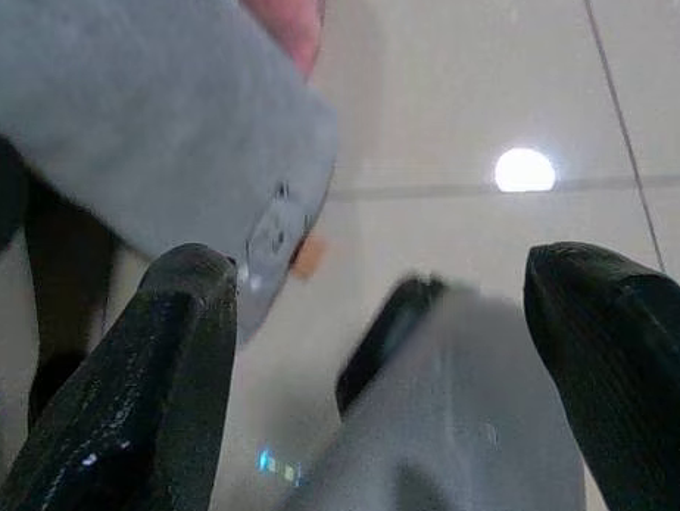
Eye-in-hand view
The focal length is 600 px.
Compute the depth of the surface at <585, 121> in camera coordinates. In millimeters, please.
649 mm

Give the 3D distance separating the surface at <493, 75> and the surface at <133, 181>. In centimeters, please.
43.6 cm

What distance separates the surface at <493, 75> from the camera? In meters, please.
0.675 m

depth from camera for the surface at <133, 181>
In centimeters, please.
43.5 cm

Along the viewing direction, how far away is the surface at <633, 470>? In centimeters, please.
7.1 cm

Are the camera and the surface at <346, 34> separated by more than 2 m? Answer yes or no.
No

